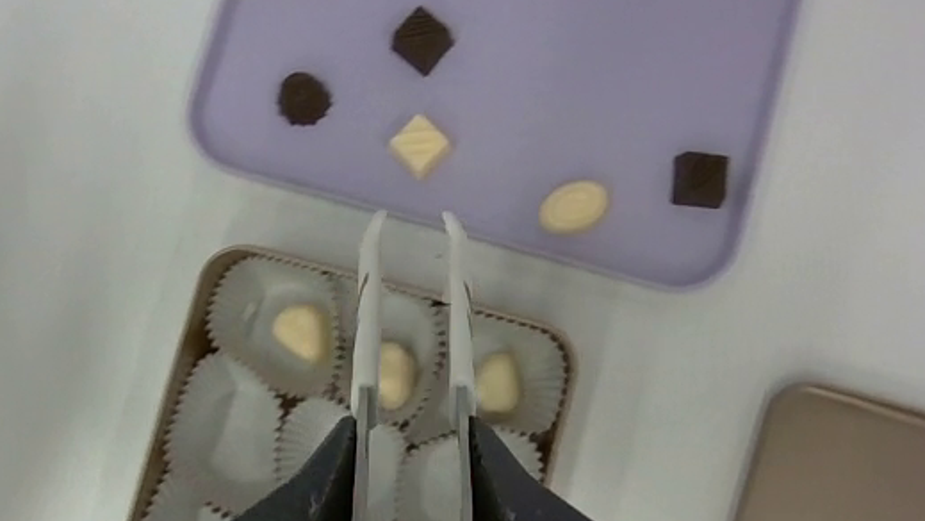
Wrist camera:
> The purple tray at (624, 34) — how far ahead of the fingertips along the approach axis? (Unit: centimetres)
Estimated 29.7 centimetres.
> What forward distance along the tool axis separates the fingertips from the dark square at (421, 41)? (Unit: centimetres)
Approximately 28.4 centimetres.
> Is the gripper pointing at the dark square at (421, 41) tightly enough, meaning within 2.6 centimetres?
no
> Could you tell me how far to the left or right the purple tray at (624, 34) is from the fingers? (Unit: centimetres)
From here, 11.7 centimetres to the right.
